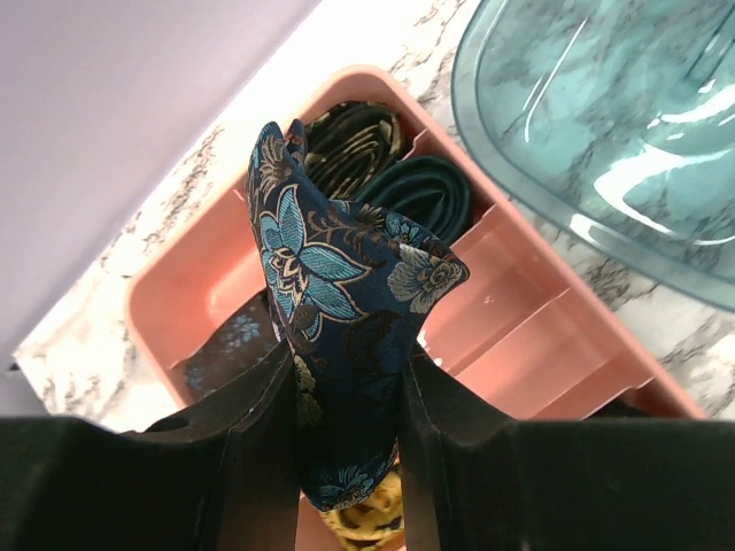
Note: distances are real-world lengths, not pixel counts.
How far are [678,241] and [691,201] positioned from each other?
0.027 metres

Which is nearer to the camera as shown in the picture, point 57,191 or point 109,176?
point 57,191

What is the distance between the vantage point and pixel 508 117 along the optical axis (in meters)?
0.322

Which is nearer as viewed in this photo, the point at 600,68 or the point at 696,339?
the point at 696,339

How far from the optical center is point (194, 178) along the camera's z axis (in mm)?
397

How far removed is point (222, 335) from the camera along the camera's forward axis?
0.283 meters

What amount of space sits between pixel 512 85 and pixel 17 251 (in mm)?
406

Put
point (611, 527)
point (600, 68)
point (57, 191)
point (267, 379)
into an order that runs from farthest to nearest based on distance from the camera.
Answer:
point (57, 191) → point (600, 68) → point (267, 379) → point (611, 527)

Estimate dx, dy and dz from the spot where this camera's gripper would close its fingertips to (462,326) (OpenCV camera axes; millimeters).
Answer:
(72, 14, 175)

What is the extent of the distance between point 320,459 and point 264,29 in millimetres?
353

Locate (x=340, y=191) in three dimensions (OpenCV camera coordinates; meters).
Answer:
(-0.020, -0.061, 0.304)

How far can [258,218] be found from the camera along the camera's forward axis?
0.357ft

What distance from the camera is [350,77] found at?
27.1cm

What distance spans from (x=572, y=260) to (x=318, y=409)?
0.841 feet

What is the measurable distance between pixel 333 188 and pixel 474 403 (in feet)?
0.789

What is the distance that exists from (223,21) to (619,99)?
0.932 feet

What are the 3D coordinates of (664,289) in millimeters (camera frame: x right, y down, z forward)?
(193, 6, 292)

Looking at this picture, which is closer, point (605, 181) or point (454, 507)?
point (454, 507)

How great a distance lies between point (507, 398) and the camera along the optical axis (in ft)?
1.031

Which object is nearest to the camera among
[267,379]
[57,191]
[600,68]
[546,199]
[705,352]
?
[267,379]

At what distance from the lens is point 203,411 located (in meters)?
0.080

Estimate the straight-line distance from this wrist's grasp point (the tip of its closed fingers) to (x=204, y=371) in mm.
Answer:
170

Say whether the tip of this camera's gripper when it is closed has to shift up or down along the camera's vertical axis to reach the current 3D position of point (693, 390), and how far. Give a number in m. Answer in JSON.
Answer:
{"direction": "down", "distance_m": 0.052}

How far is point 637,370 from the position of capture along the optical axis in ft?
0.765

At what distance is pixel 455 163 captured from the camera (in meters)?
0.258

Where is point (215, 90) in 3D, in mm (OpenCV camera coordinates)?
(-129, -159, 371)

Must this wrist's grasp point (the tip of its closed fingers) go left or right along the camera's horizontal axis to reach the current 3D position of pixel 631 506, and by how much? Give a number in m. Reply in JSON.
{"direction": "right", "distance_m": 0.024}
